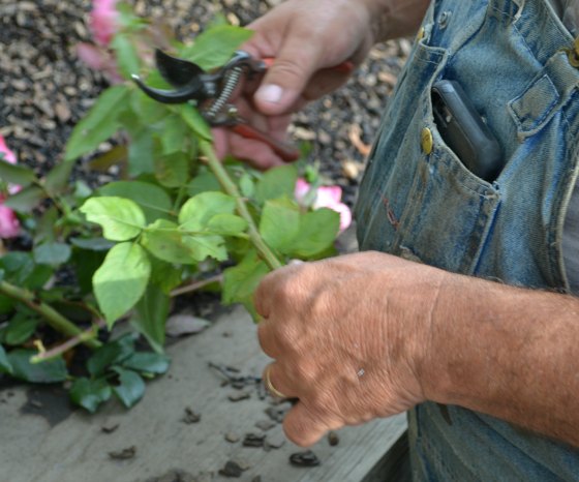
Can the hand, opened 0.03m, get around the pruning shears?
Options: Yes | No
No
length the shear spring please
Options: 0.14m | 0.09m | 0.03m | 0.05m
0.05m
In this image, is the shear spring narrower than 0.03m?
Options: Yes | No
Yes
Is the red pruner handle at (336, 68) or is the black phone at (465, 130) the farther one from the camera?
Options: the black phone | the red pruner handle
the red pruner handle
